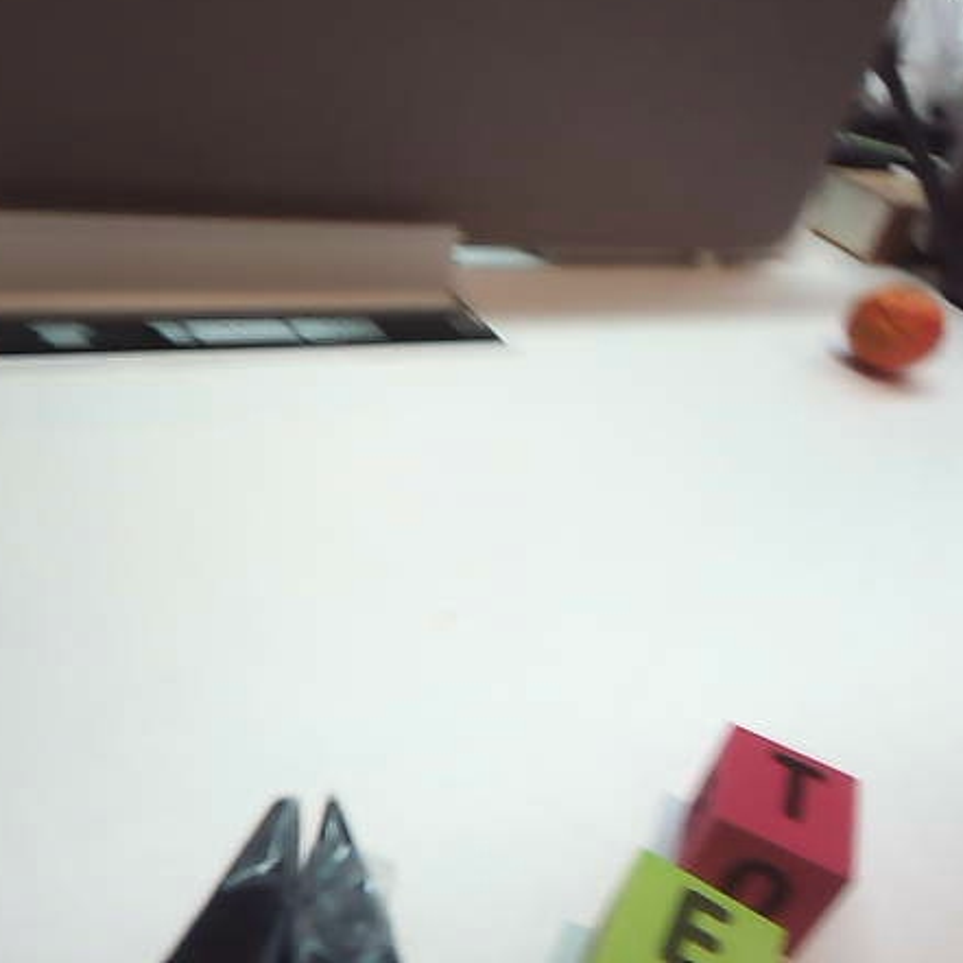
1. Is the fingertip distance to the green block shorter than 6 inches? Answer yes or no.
No
